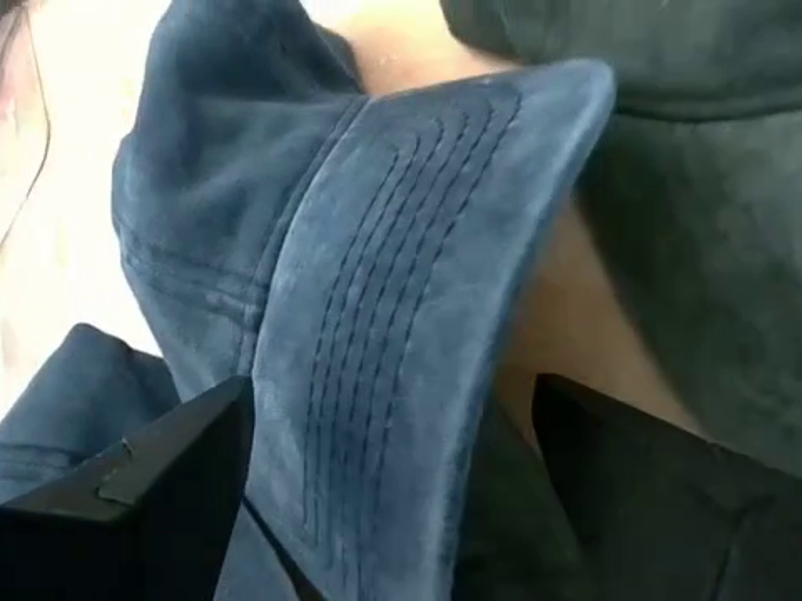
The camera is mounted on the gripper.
Q: How far away along the pointing direction is the denim hat near <333, 214> from the gripper fingertips? Use centimetres. Digits only.
A: 3.6
Q: What move in the plane normal to the approach direction makes the tool tip face the denim hat near <333, 214> head-on? Use centimetres.
A: 1.2 left / 3.0 up
